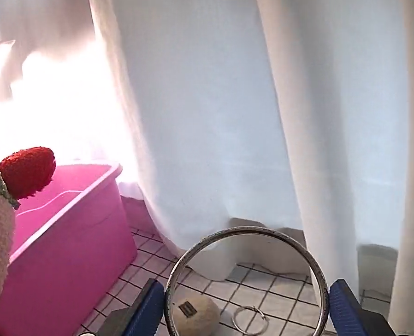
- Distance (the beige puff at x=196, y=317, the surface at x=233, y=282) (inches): 4.2
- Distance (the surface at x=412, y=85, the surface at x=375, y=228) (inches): 8.8
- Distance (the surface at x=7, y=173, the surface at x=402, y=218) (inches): 16.7
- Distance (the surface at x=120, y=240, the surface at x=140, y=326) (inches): 17.1
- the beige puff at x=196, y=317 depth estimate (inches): 13.2
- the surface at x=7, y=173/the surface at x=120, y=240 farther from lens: surface at x=120, y=240
